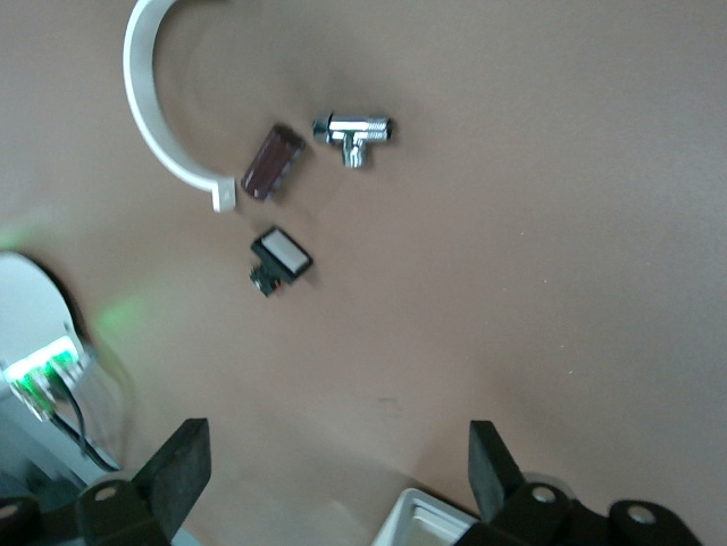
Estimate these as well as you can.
**Question:** Compute the real length of the brown block.
[a] 41 millimeters
[b] 65 millimeters
**Answer:** b

**Question:** What width must the gripper clear to close on the brown block?
[a] 58 millimeters
[b] 27 millimeters
**Answer:** b

**Question:** How far do you reckon the small black switch located at [280, 258] is from the chrome fitting located at [352, 131]?
[a] 85 millimeters
[b] 194 millimeters
[c] 128 millimeters
[d] 293 millimeters
**Answer:** c

